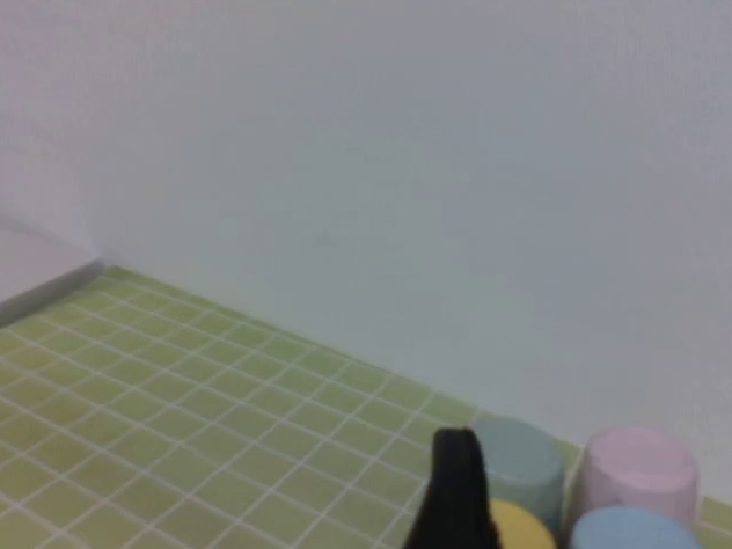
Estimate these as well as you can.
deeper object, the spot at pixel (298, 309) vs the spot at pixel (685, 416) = spot at pixel (298, 309)
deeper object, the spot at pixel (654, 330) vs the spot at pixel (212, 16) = spot at pixel (212, 16)
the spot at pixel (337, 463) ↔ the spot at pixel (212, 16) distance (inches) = 16
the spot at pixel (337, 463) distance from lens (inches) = 23
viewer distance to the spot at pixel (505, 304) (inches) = 23
